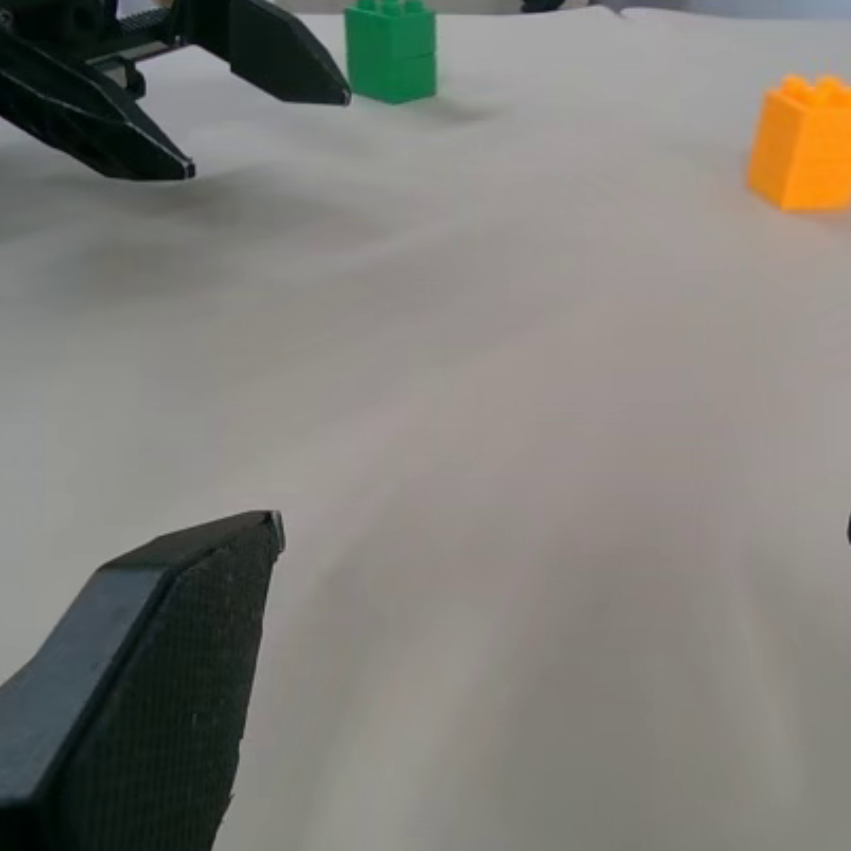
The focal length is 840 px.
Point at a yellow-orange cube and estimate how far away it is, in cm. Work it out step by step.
Pixel: (813, 140)
Edge pixels: (790, 210), (829, 78)
Size in the image = sqrt((829 - 790)^2 + (210 - 78)^2) = 138 px
Physical size ≈ 5.3 cm
Distance = focal length * physical size / size in the image = 840 * 5.3 / 138 = 32.3 cm
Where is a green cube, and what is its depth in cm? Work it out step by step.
Pixel: (390, 47)
Edge pixels: (346, 48), (435, 48)
Size in the image = 435 - 346 = 89 px
Physical size ≈ 4.3 cm
Distance = focal length * physical size / size in the image = 840 * 4.3 / 89 = 40.6 cm
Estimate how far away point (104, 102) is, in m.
0.244
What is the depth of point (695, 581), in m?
0.156
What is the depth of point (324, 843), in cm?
11.4
